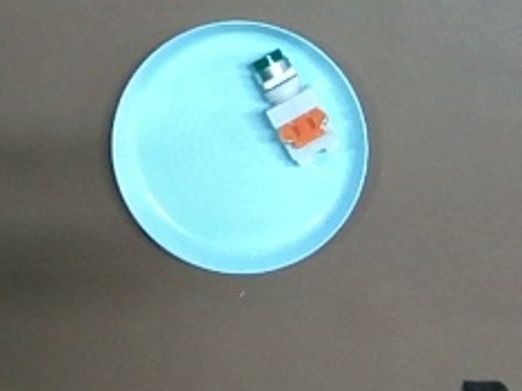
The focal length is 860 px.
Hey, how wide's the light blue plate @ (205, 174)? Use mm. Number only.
184

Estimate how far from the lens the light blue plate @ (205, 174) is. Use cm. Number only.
62.9

